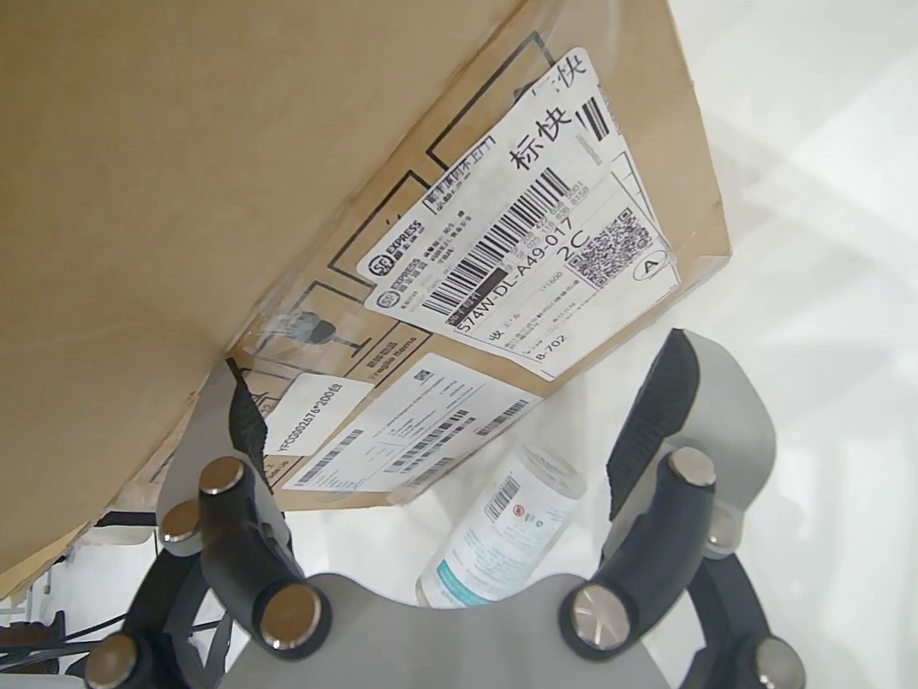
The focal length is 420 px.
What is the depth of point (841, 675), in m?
0.124
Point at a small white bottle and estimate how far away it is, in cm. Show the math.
Location: (509, 530)
Opposite edges: (466, 514), (538, 564)
Size in pixels = √((538 - 466)² + (564 - 514)²) = 88 px
Physical size ≈ 4.1 cm
Depth = focal length × physical size / size in pixels = 420 × 4.1 / 88 = 19.6 cm
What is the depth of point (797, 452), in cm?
15.0
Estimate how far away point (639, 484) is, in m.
0.077
